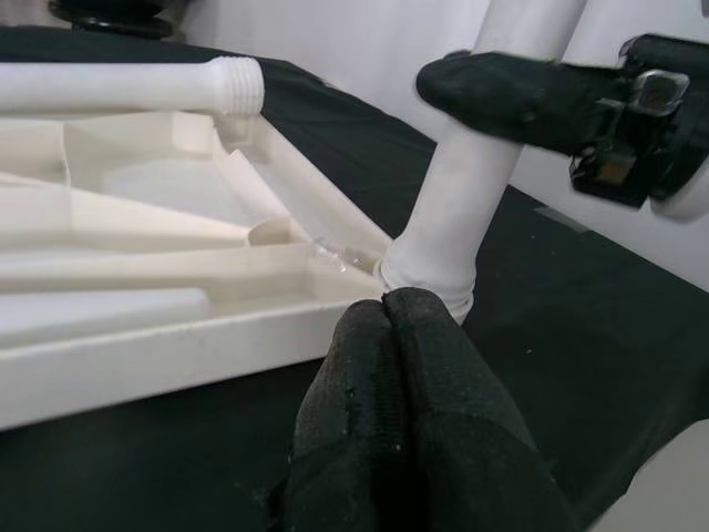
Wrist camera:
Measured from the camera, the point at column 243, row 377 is 22.8 centimetres away.
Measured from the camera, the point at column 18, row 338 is 18.4 centimetres away.
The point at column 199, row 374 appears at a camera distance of 20.7 centimetres.
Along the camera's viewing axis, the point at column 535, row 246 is 45.5 centimetres out.
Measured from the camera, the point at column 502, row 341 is 30.9 centimetres away.
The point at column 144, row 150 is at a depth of 38.8 centimetres.
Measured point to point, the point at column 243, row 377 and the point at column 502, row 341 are 17.6 centimetres apart.
